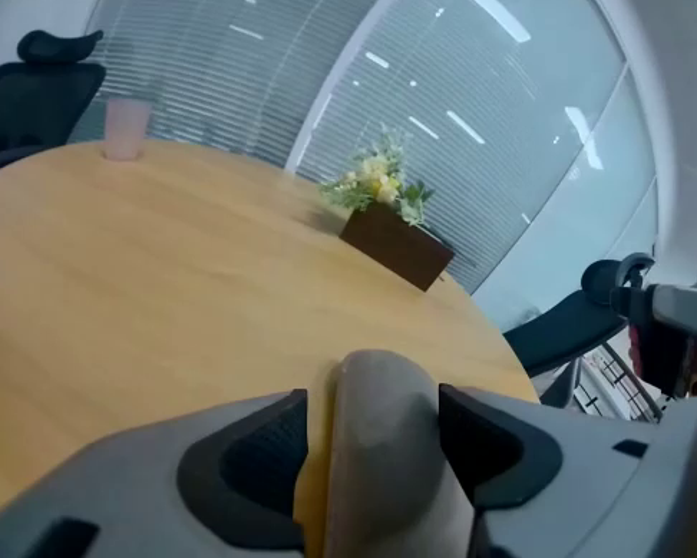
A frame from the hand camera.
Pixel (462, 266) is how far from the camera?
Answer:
Approximately 985 mm.
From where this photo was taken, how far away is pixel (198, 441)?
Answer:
Approximately 44 mm.
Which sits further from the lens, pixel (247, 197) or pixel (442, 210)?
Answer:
Pixel (442, 210).
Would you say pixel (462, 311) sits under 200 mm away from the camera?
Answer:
No.
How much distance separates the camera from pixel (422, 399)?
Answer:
Approximately 96 mm.
